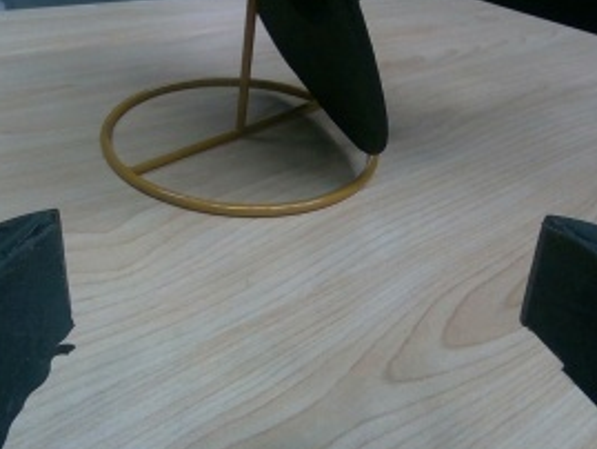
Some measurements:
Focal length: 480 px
(1) how far between the surface at (x=580, y=65) and the surface at (x=447, y=196)
[m] Just the number.
Solution: 0.316
(2) Estimate the distance that separates the surface at (x=81, y=225) and the surface at (x=114, y=365). [m] Just the number.
Solution: 0.077
(3) what depth is the surface at (x=447, y=196) at
[m] Just the number.
Solution: 0.261
(4) Please tell me the depth of the surface at (x=81, y=225) as seen from the camera. [m] Just the number.
Solution: 0.204
(5) Which of these two is further from the camera: the surface at (x=265, y=190), the surface at (x=580, y=65)?
Solution: surface at (x=580, y=65)
(6) Which of the surface at (x=422, y=338) and the surface at (x=114, y=365) is the camera farther from?
Solution: surface at (x=422, y=338)
(7) Camera distance of the surface at (x=311, y=72) in m? Just the number.
Solution: 0.250
